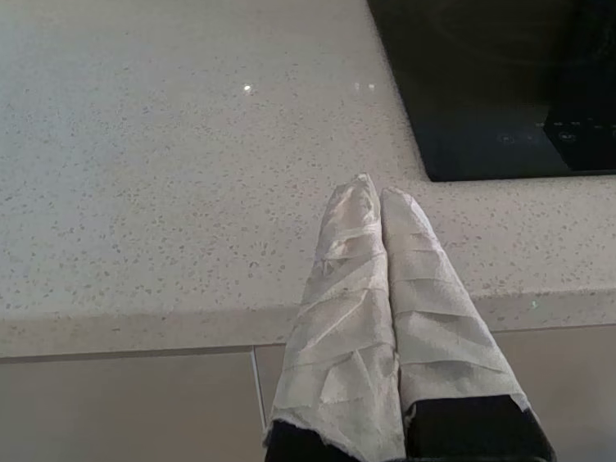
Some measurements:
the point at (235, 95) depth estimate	46.5 cm.
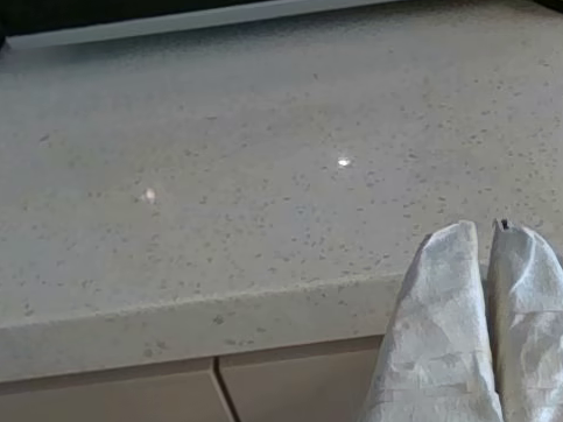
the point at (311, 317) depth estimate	34.3 cm.
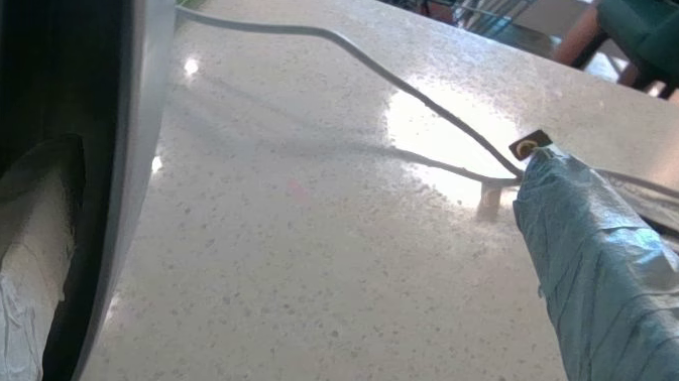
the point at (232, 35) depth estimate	58.5 cm.
